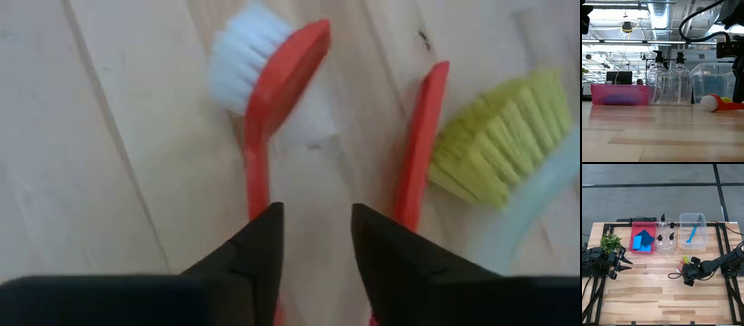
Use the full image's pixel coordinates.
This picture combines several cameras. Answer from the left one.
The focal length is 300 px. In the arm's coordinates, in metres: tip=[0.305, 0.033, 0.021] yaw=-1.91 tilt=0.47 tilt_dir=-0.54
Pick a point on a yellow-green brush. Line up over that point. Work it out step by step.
Yellow-green brush: at (495, 144)
Spot straight below the gripper: (306, 210)
Gap right in the picture ≈ 0.073 m
Gap up in the picture ≈ 0.027 m
Picture right, in the arm's axes = (cos(yaw), sin(yaw)) = (cos(-1.91), sin(-1.91)) = (-0.333, -0.943)
Picture up, in the arm's axes = (-sin(yaw), cos(yaw)) = (0.943, -0.333)
Move = gap right * picture right + gap up * picture up = 0.073 * (-0.333, -0.943) + 0.027 * (0.943, -0.333) = (0.001, -0.078) m
Target = tip + move = (0.305, 0.033) + (0.001, -0.078) = (0.306, -0.045) m
Length of the move = sqrt(0.001^2 + (-0.078)^2) = 0.078 m
Already lined up (within 0.02 m)? 0.078 >= 0.02, so no
